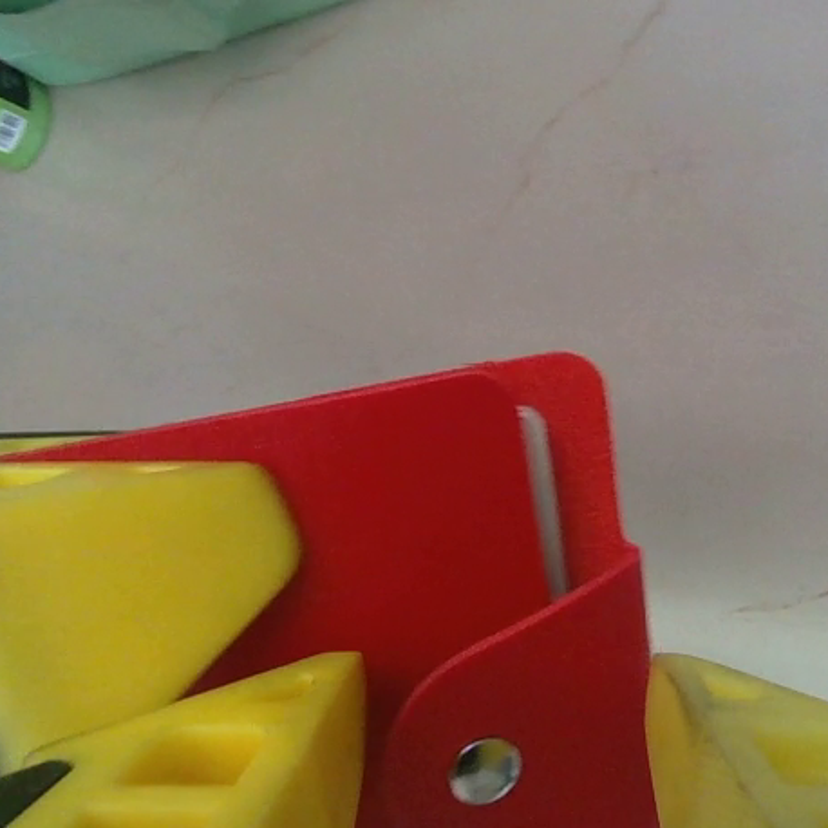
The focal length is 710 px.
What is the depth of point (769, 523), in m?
0.195
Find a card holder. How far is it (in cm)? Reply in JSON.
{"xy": [429, 525], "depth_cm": 9.1}
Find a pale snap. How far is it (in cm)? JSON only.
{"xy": [487, 771], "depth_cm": 9.3}
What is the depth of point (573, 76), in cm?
22.9
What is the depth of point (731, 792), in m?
0.063
